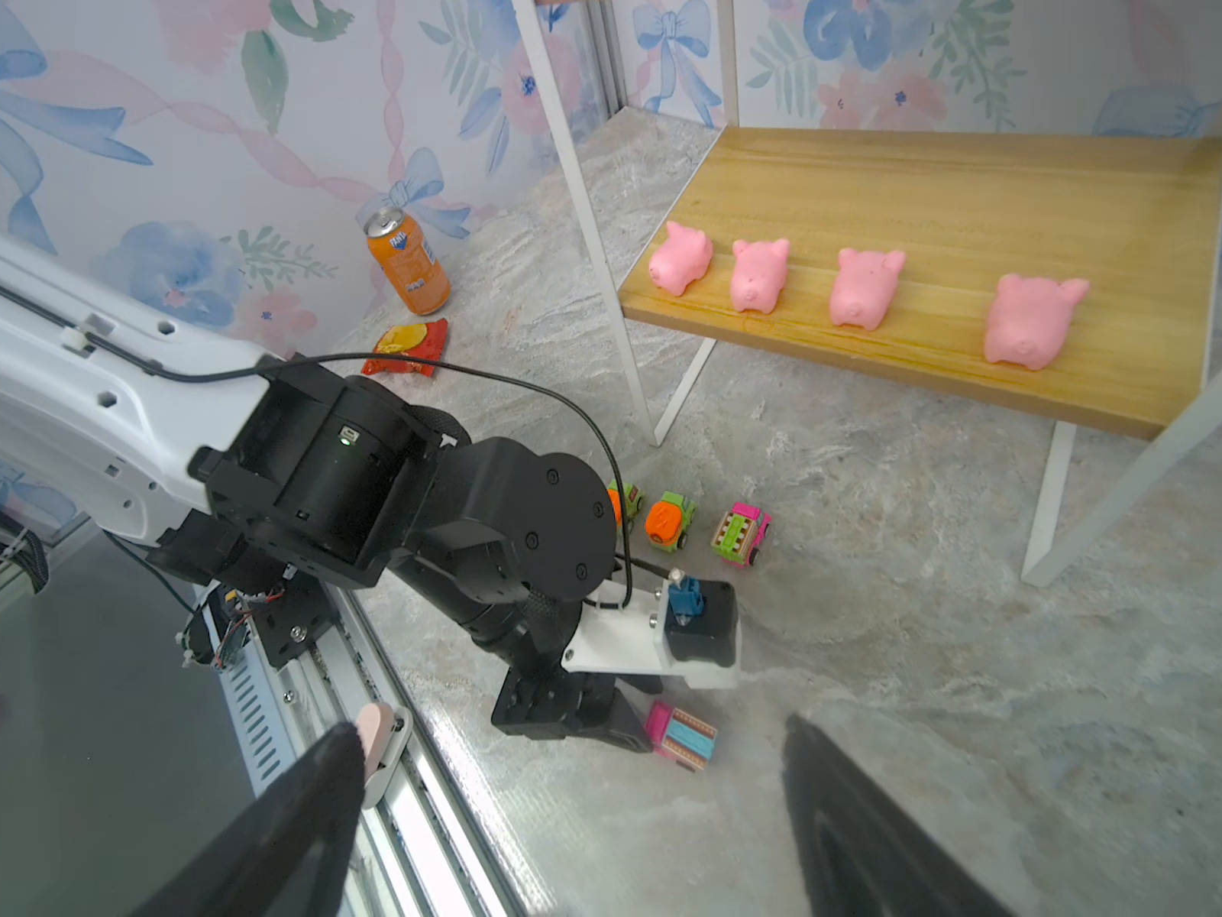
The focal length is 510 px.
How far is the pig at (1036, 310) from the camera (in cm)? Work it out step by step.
Real span: about 4.0 cm
Opposite edges: (1026, 366), (1043, 278)
Apparent span = sqrt((1043 - 1026)^2 + (366 - 278)^2) = 90 px
Depth = focal length * real span / apparent span = 510 * 4.0 / 90 = 22.7 cm
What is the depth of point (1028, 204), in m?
0.296
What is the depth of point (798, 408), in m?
0.459
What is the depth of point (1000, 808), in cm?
29.3
